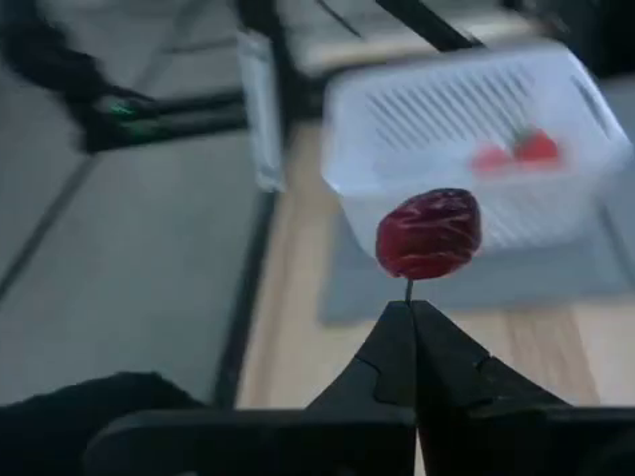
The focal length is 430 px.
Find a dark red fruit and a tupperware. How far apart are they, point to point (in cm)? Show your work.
Dark red fruit: at (431, 233), depth ≈ 10.9 cm
Tupperware: at (473, 141), depth ≈ 40.5 cm
Gap across the image ≈ 12.6 cm
Depth gap = 40.5 - 10.9 = 29.6 cm
Straight-line distance = sqrt(gap across the image^2 + depth gap^2) = sqrt(12.6^2 + 29.6^2) = 32.2 cm
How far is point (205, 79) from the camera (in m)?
2.20
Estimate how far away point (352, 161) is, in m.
0.36
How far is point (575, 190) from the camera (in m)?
0.28
